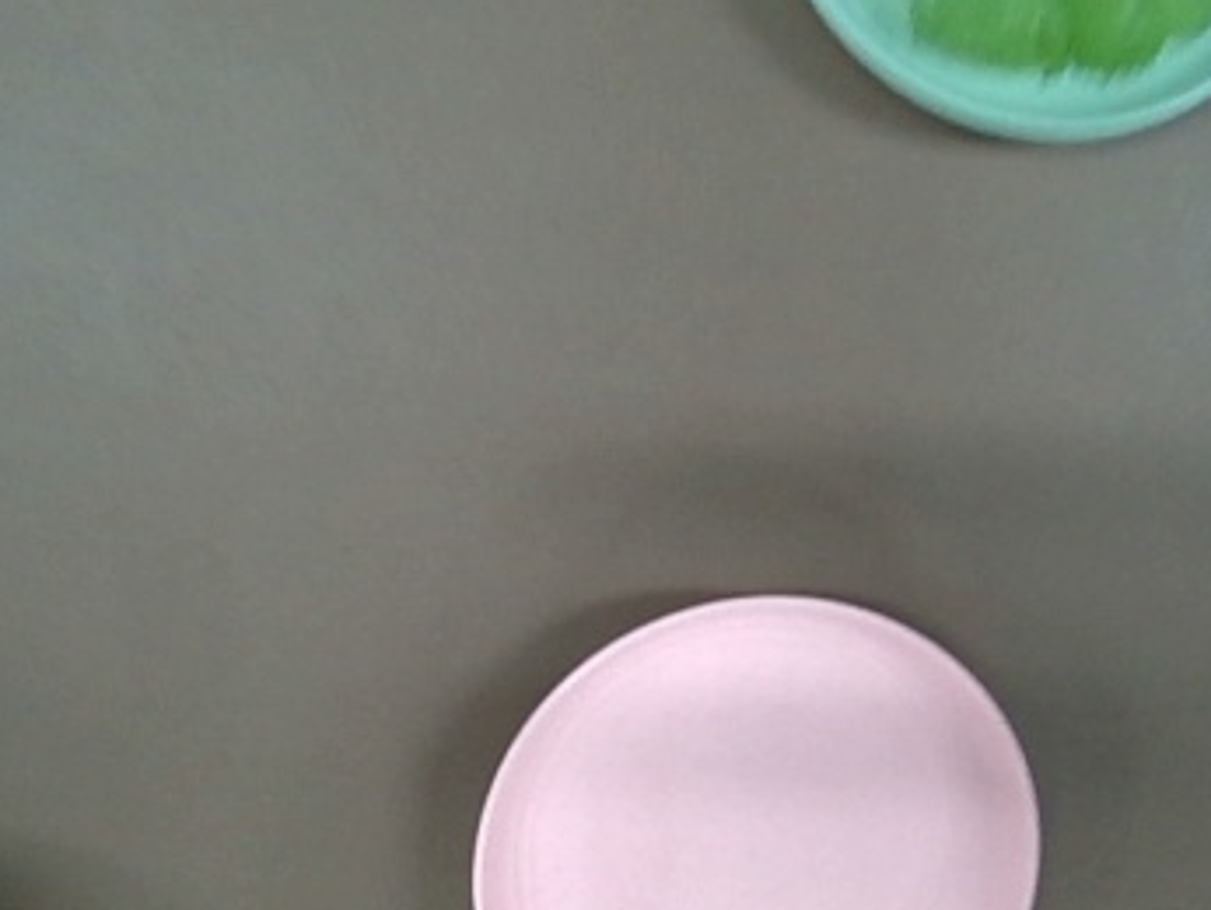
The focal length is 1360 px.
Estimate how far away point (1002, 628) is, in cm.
48.7
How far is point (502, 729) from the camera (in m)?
0.476
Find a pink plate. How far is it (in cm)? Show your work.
Location: (761, 827)
Edges: (477, 862), (1037, 862)
Span in the image = 1037 - 477 = 560 px
Real span ≈ 20.0 cm
Depth = focal length · real span / span in the image = 1360 · 20.0 / 560 = 48.6 cm
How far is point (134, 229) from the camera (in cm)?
42.6
